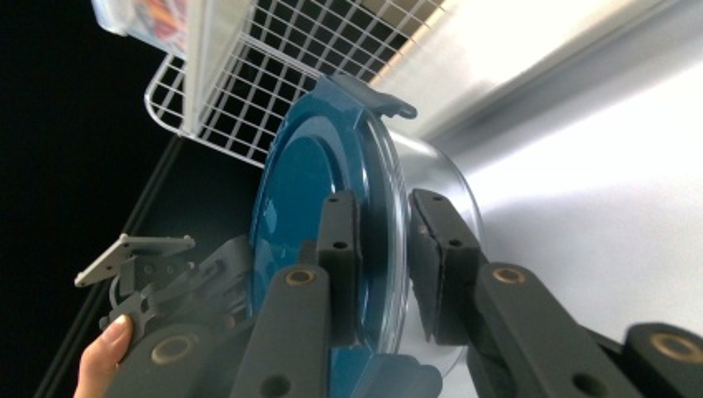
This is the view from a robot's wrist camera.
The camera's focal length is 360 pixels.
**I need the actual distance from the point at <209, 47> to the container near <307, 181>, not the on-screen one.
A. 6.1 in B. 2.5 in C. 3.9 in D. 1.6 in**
A. 6.1 in

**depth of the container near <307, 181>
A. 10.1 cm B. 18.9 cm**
B. 18.9 cm

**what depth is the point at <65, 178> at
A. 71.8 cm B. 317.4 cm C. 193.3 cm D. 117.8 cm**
D. 117.8 cm

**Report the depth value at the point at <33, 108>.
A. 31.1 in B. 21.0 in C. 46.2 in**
C. 46.2 in

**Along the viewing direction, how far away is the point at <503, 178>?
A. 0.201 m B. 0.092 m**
A. 0.201 m

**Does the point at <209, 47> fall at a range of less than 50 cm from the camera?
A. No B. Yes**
B. Yes

